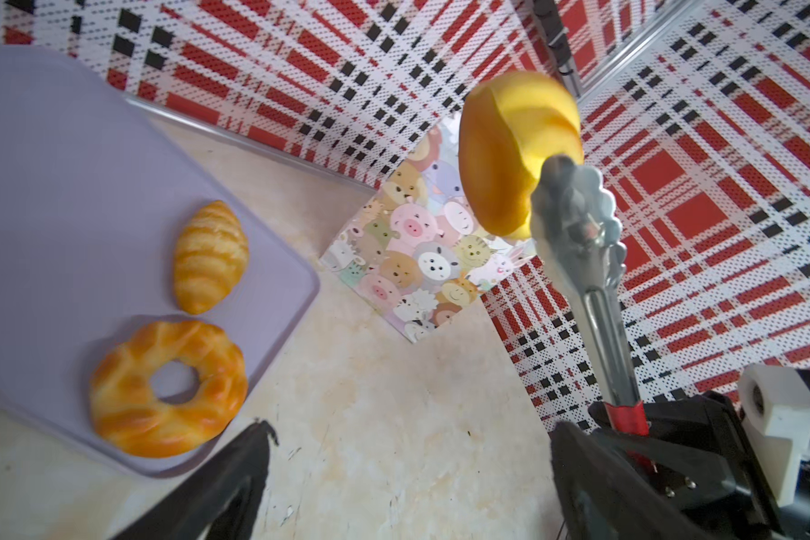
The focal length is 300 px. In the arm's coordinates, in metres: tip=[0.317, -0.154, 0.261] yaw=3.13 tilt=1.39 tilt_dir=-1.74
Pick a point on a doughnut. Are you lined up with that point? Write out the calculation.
Doughnut: pixel (166, 388)
Where the gripper would land if lowered straight down: below the image
Gap right in the image ≈ -0.059 m
Gap up in the image ≈ 0.096 m
Image right, in the arm's axes = (cos(yaw), sin(yaw)) = (cos(3.13), sin(3.13)) = (-1.000, 0.012)
Image up, in the arm's axes = (-sin(yaw), cos(yaw)) = (-0.012, -1.000)
Move = gap right × image right + gap up × image up = -0.059 × (-1.000, 0.012) + 0.096 × (-0.012, -1.000) = (0.058, -0.097) m
Goal = tip + move = (0.317, -0.154) + (0.058, -0.097) = (0.375, -0.251) m
Length of the move = √(0.058² + (-0.097)²) = 0.113 m
Lined up (within 0.02 m)? 0.113 ≥ 0.02, so no
